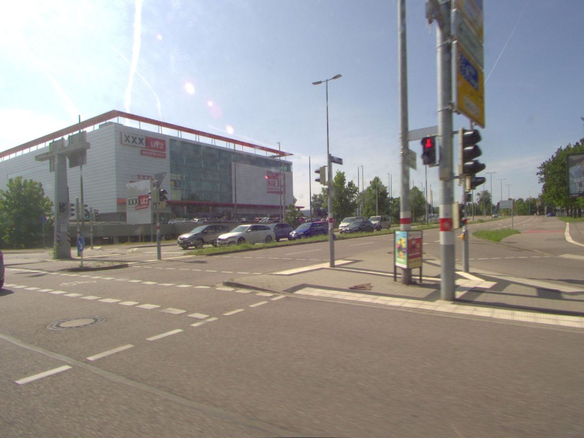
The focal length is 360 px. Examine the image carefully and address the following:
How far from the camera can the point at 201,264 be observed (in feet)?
46.2

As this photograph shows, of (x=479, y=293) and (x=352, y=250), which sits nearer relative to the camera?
(x=479, y=293)

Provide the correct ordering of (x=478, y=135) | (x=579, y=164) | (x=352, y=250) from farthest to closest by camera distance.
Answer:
(x=579, y=164), (x=352, y=250), (x=478, y=135)

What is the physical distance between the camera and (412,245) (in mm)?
8504

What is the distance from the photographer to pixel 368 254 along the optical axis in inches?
583

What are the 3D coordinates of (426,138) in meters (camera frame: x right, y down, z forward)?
(2.75, -1.58, 7.24)

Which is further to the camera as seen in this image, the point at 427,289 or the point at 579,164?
the point at 579,164

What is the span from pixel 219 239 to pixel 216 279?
44.2 ft

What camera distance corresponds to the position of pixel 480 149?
253 inches

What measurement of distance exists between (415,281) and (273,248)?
13311 millimetres

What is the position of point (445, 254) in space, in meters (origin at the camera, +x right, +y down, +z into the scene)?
(6.79, 1.52, 15.61)

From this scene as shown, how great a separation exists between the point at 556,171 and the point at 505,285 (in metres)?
77.4

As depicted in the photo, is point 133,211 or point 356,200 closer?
point 133,211

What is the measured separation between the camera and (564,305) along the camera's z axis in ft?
20.9

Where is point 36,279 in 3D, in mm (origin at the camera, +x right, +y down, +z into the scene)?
(-7751, 1779, 11105)

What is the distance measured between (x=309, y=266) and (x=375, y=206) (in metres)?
68.6

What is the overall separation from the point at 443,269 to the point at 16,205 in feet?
151

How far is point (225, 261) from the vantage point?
14771 millimetres

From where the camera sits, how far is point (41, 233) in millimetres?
43349

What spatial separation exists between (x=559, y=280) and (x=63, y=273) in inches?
607

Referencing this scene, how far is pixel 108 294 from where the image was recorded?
324 inches

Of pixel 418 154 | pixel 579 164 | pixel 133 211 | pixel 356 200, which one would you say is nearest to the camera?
pixel 418 154

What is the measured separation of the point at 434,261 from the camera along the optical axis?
1317 cm
